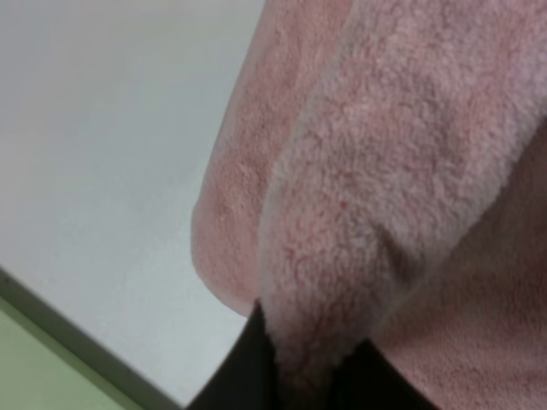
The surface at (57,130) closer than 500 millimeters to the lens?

yes

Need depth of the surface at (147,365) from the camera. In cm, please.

22.8 centimeters

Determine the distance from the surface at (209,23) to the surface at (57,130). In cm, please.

8.5 centimeters

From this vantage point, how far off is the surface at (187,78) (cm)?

21.1 centimeters

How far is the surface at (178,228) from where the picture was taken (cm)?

21.8 centimeters

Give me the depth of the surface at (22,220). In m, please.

0.244 meters

